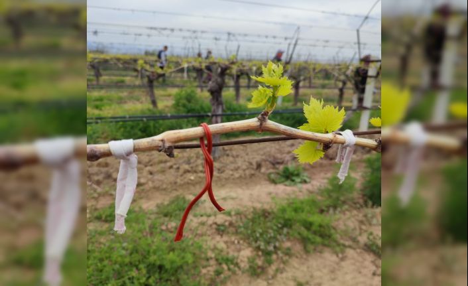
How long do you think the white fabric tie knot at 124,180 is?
0.092 meters.

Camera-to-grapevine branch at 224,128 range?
0.467 meters.

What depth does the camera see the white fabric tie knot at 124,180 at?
0.467 meters.

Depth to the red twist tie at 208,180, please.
0.450 meters.

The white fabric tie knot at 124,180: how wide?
0.019 meters.

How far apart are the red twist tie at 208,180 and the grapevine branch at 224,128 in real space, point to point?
0.056 meters.

